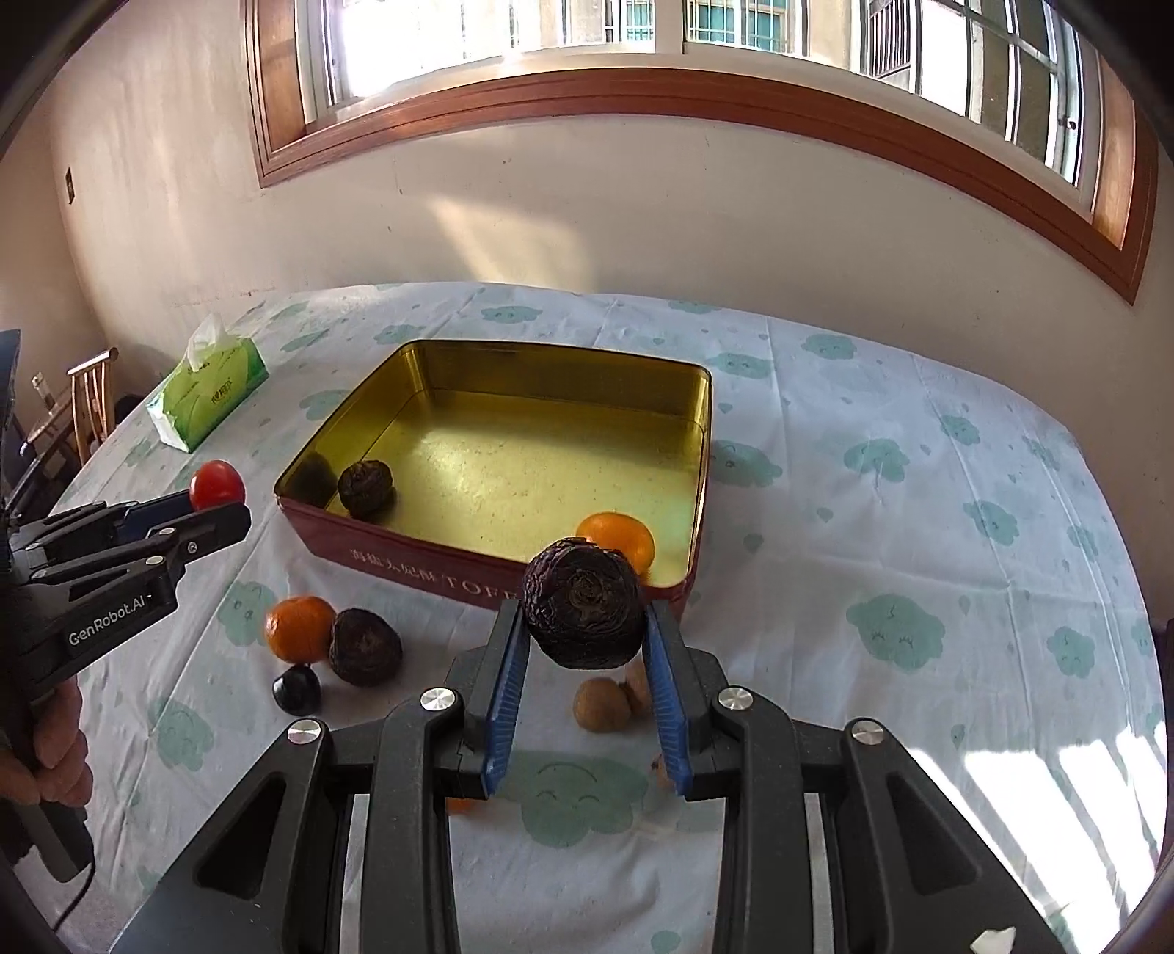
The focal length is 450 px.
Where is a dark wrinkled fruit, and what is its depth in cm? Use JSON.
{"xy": [580, 591], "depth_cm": 11.2}
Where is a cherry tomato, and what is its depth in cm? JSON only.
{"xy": [218, 485], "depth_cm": 15.3}
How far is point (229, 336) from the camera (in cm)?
34.1
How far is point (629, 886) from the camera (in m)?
0.132
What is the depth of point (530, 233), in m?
0.565
